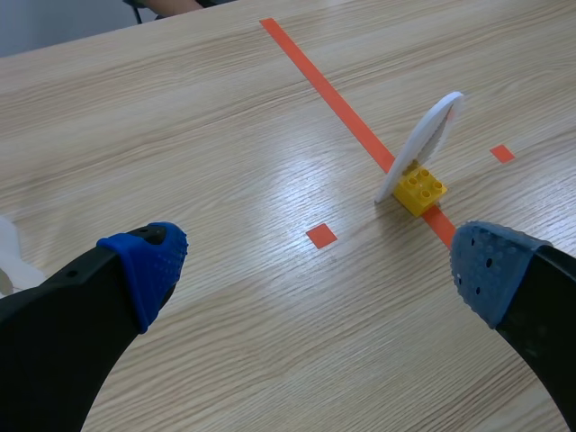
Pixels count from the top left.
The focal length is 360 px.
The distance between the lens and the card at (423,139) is 27.6 centimetres.
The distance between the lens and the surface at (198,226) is 30.9 centimetres.
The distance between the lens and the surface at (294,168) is 34.3 centimetres.
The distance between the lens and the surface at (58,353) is 6.9 centimetres.
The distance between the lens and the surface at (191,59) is 42.6 centimetres.
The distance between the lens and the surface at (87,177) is 33.3 centimetres.
